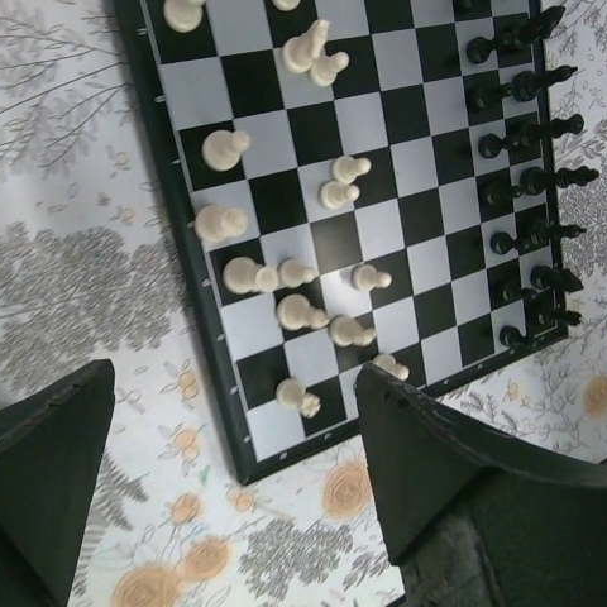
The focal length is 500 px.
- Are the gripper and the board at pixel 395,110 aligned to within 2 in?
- no
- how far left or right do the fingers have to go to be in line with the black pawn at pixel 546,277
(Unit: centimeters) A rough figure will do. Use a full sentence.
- The left-right offset of the black pawn at pixel 546,277 with respect to the end effector is 22 cm right.
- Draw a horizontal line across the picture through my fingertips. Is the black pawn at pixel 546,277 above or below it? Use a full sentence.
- In the picture, the black pawn at pixel 546,277 is above the fingertips.
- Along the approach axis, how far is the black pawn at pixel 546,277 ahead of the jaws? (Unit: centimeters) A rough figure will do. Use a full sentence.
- Depth-wise, along the approach, the black pawn at pixel 546,277 lies in front of the fingers by 16 cm.
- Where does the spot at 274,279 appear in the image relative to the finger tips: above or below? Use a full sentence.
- In the image, the spot at 274,279 is above the finger tips.
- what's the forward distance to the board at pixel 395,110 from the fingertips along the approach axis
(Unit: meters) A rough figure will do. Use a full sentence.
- The along-axis distance from the fingertips to the board at pixel 395,110 works out to 0.20 m.
